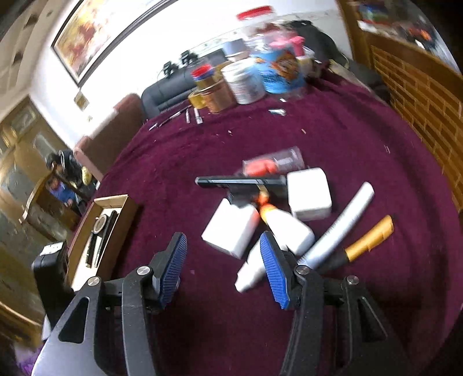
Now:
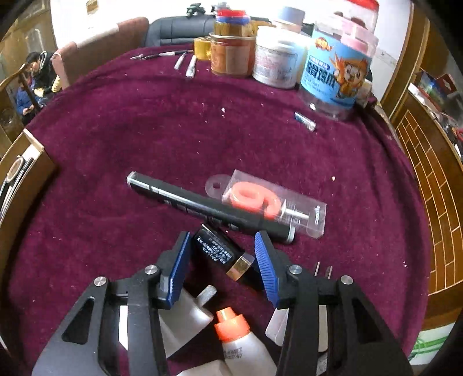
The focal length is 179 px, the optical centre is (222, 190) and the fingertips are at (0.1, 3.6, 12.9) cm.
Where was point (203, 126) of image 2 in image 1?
[222, 145]
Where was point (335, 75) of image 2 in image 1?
[278, 73]
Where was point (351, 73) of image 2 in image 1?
[285, 65]
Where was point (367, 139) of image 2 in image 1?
[322, 96]
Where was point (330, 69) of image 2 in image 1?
[273, 72]
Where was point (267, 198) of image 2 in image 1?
[266, 163]
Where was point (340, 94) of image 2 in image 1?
[289, 82]
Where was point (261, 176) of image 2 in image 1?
[263, 153]
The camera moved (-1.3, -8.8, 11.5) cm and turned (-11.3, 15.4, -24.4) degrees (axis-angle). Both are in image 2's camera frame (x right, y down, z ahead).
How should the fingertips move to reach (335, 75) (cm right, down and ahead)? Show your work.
Match in image 1: (278, 73)
Lens distortion: too large to triangulate
Estimated depth ~ 16.7 cm
Right of the camera ~ 15.3 cm
Down from the camera ~ -15.5 cm
Offset = (right, down, depth) - fingertips = (15.3, -15.5, 16.7) - (0.1, 3.6, 12.9) = (15.2, -19.1, 3.8) cm
Would closing now pinch that exact spot? no
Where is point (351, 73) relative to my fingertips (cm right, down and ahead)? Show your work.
Match in image 1: (285, 65)
Lens distortion: too large to triangulate
Estimated depth ~ 15.3 cm
Right of the camera ~ 17.3 cm
Down from the camera ~ -15.6 cm
Offset = (right, down, depth) - fingertips = (17.3, -15.6, 15.3) - (0.1, 3.6, 12.9) = (17.2, -19.2, 2.4) cm
Would closing now pinch that exact spot? no
